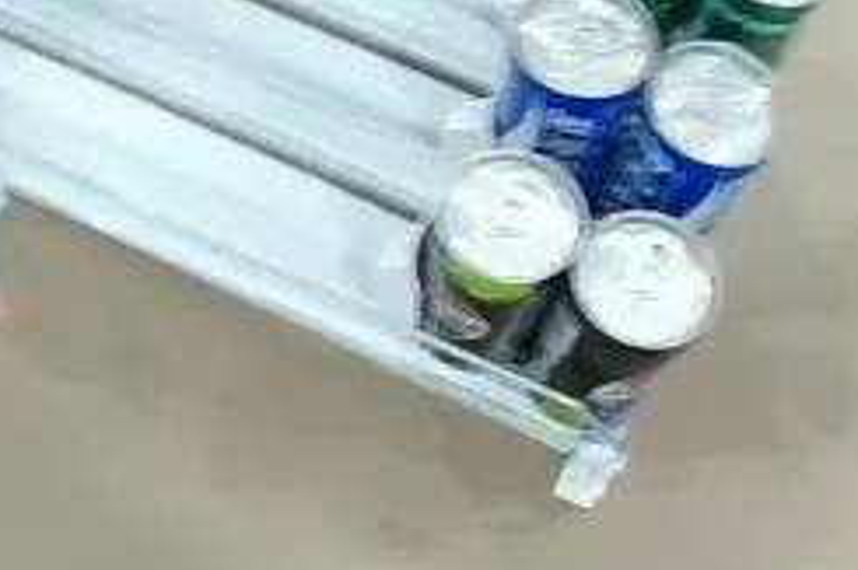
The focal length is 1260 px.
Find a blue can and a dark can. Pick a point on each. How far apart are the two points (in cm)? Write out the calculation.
Blue can: at (583, 40), depth ~ 44.5 cm
Dark can: at (698, 138), depth ~ 42.8 cm
Difference in the image plane ~ 5.3 cm
Depth difference = 44.5 - 42.8 = 1.7 cm
Distance = sqrt(difference in the image plane**2 + depth difference**2) = sqrt(5.3**2 + 1.7**2) = 5.6 cm
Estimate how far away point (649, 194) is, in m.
0.46
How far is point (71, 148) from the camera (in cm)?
58.4
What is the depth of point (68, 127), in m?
0.59
